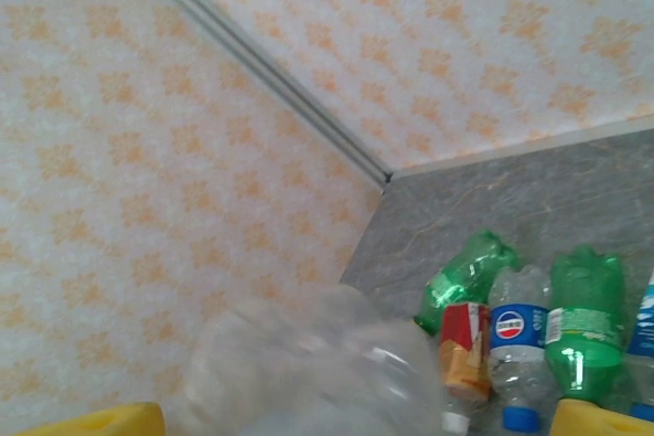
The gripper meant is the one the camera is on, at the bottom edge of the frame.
Shift needed to aim at the white cap near (x=457, y=424), excluding any forward motion? Round it. Spell it out. -> Right: ten centimetres and down: twenty-five centimetres.
How far does the hand need to go straight ahead to be even with the blue cap near (x=518, y=418)? Round it. Spell it out. -> Twenty-one centimetres.
Lateral offset direction of the blue label near (x=518, y=322) relative to the TCP: left or right? -> Right.
Would you need to slide right to line up with the blue cap near (x=518, y=418)? (Y/N) -> Y.
